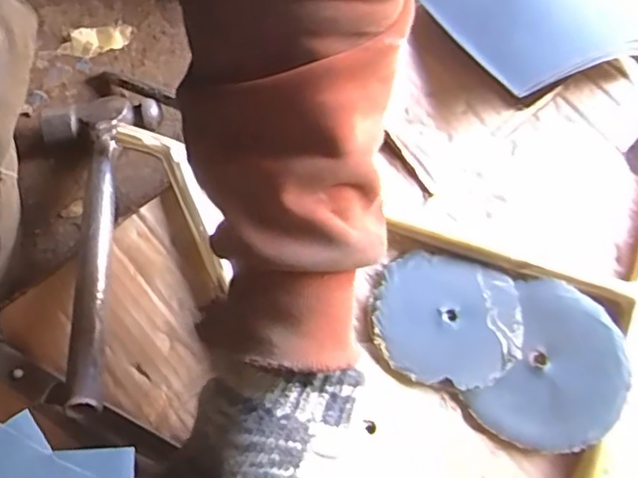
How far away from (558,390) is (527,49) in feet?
0.753

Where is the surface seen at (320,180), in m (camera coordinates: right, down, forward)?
(0.000, -0.025, 0.254)

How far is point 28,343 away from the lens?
369 mm

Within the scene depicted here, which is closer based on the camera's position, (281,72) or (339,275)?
(281,72)

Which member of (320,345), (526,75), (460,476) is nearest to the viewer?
(320,345)

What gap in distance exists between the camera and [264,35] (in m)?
0.243

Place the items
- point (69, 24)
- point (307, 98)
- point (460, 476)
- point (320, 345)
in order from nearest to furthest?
point (307, 98) → point (320, 345) → point (460, 476) → point (69, 24)

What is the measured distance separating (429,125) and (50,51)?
1.018 ft

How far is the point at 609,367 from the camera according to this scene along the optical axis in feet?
1.275

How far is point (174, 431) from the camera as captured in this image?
36.9 cm

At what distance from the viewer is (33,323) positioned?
37.4cm

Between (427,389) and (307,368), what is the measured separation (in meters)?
0.137

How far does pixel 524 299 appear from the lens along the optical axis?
40.7 cm

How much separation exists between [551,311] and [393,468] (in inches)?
5.65

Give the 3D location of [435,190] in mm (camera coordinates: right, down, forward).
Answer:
(81, -34, 435)

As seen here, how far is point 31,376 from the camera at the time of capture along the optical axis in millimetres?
343

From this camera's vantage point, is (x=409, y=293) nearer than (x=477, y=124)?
Yes

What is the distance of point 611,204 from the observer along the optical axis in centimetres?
45.4

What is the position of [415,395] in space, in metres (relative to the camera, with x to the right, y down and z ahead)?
(0.059, 0.098, 0.383)

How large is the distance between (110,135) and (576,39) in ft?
1.103

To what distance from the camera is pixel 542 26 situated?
439 millimetres

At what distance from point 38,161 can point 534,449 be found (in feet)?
1.318
